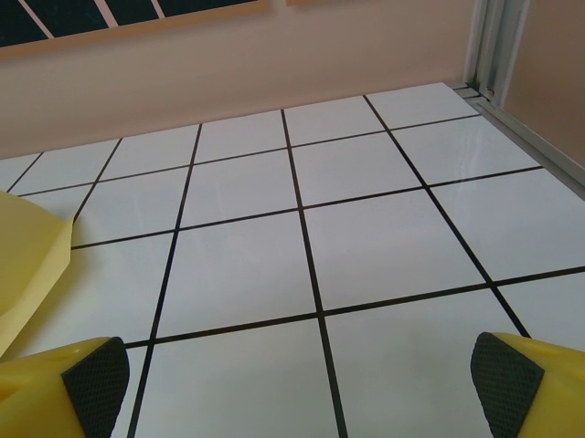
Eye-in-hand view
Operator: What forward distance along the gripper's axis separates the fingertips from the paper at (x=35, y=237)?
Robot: 7.1 in
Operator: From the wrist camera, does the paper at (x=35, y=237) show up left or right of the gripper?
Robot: left
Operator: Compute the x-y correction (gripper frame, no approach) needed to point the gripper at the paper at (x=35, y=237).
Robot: left by 8.1 in, then down by 2.5 in
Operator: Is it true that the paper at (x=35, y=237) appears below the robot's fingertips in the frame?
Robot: no
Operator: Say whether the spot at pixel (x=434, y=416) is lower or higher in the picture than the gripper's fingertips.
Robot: lower
